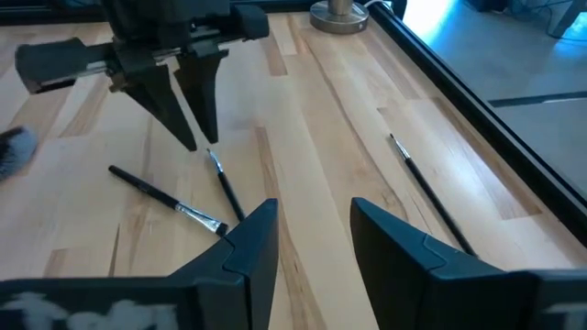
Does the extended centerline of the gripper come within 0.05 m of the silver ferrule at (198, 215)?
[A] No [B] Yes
[A]
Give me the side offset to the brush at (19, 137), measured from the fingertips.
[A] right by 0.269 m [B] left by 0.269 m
[B]
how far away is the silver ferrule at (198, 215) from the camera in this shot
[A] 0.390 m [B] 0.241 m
[B]
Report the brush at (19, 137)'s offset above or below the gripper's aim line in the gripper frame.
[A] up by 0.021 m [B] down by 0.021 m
[B]
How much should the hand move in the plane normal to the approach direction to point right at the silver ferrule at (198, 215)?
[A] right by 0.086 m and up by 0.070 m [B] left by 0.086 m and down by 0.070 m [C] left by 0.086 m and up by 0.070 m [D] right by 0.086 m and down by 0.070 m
[B]
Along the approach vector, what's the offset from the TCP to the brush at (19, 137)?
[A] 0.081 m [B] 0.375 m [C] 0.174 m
[C]
